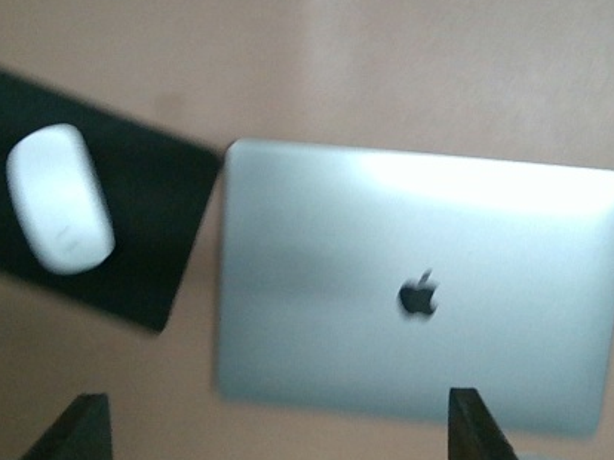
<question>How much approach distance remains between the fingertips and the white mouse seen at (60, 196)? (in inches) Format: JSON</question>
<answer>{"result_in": 10.7}</answer>
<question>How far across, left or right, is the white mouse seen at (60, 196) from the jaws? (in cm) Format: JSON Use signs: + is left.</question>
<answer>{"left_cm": 18.6}</answer>
